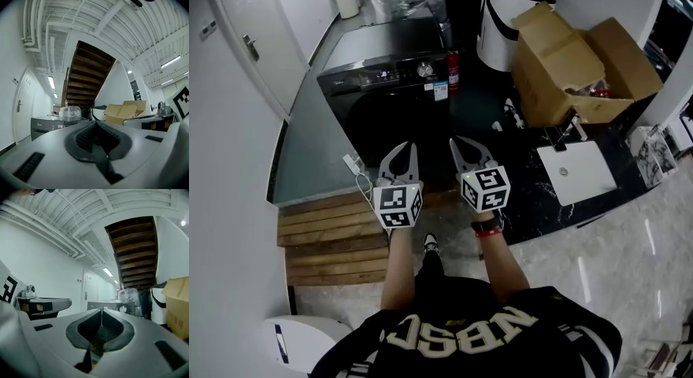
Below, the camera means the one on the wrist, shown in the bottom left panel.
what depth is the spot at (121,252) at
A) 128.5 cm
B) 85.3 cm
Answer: A) 128.5 cm
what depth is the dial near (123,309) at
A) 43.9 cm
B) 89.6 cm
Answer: A) 43.9 cm
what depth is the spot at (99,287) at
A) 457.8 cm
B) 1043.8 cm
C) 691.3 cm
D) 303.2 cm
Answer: D) 303.2 cm
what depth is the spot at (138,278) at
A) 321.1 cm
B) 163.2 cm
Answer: B) 163.2 cm
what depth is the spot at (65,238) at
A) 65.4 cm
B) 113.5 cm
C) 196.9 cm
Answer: B) 113.5 cm
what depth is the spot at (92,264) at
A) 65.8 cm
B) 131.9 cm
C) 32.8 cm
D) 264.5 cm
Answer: D) 264.5 cm
